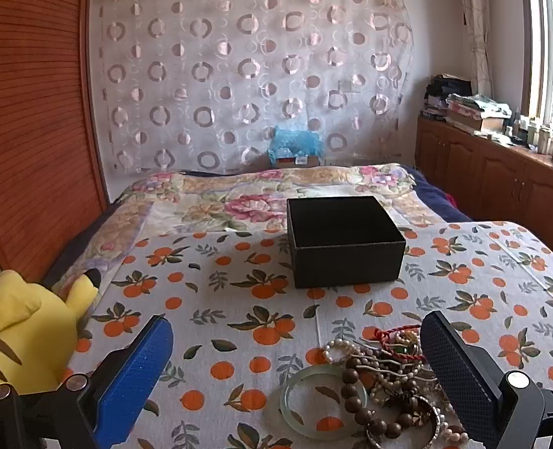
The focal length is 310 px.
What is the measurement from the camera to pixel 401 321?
0.293 metres

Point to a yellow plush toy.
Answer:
[16,349]

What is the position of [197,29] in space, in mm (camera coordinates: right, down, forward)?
(-550, -1309, 1728)

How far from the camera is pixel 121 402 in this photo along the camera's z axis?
2.73 inches

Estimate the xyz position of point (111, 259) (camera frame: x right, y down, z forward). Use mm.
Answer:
(-474, 98, 790)

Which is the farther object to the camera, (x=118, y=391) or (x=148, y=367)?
(x=148, y=367)

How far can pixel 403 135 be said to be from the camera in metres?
2.171

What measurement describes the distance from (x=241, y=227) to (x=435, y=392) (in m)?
0.920

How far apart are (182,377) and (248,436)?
0.084m

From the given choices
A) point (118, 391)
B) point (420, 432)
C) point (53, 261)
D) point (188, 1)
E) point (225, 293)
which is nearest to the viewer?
point (118, 391)

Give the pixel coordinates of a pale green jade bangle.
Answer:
(322, 399)

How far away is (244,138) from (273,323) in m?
1.966

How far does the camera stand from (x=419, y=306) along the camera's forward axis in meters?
0.308

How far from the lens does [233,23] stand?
5.702 ft

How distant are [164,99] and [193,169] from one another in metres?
0.555

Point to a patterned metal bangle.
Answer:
(403, 432)

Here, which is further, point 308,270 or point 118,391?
point 308,270

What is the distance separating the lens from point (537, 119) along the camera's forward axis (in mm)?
1360

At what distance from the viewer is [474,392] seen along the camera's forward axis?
62 mm

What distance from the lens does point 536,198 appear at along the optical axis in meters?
1.099

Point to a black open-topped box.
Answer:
(345, 240)
